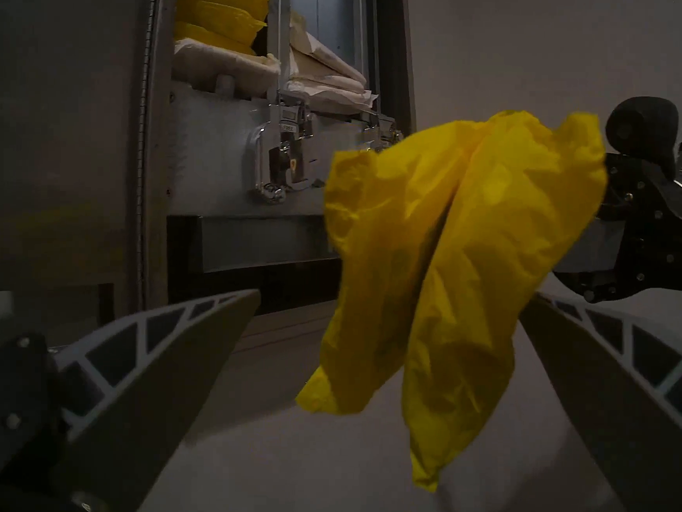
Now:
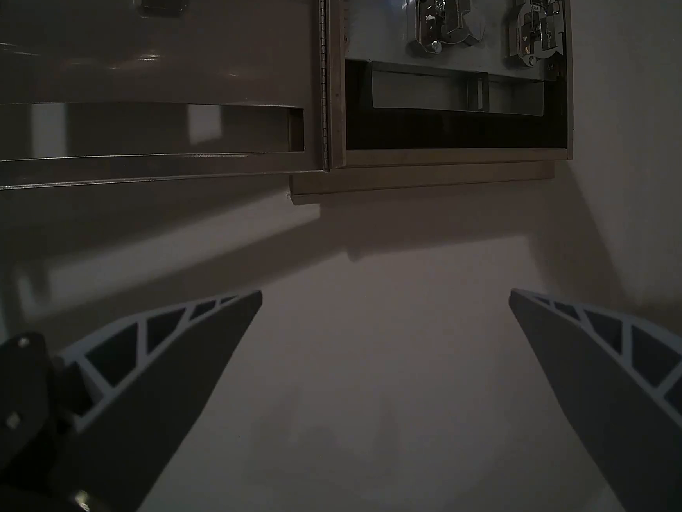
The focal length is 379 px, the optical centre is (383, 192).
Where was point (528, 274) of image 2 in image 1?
[390, 410]
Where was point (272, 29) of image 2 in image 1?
[74, 185]
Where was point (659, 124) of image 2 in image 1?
hidden
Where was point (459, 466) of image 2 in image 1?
out of view
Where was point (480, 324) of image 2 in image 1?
[345, 477]
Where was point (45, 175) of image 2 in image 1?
out of view
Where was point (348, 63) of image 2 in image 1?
[172, 221]
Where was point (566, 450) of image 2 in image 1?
out of view
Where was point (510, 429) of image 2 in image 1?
out of view
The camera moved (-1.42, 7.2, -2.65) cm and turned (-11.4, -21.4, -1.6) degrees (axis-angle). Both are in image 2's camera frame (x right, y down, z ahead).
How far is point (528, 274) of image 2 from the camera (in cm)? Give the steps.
Match in image 1: (390, 410)
Lens distortion: too large to triangulate
Depth by eye ≈ 49.1 cm
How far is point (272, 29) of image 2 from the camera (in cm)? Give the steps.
Match in image 1: (74, 185)
Lens distortion: too large to triangulate
Depth by eye ≈ 28.9 cm
